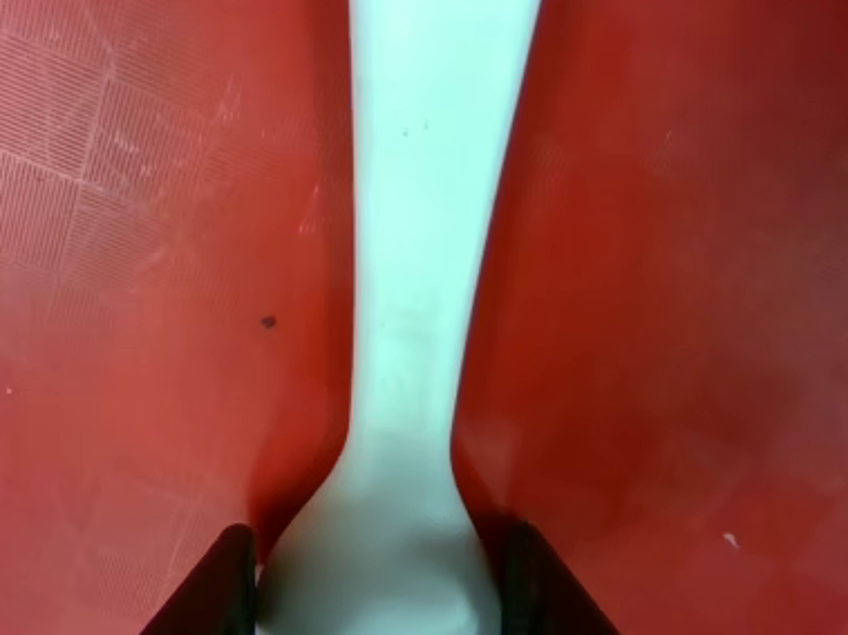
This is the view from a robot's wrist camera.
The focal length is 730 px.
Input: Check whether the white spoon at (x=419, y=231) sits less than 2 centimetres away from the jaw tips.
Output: no
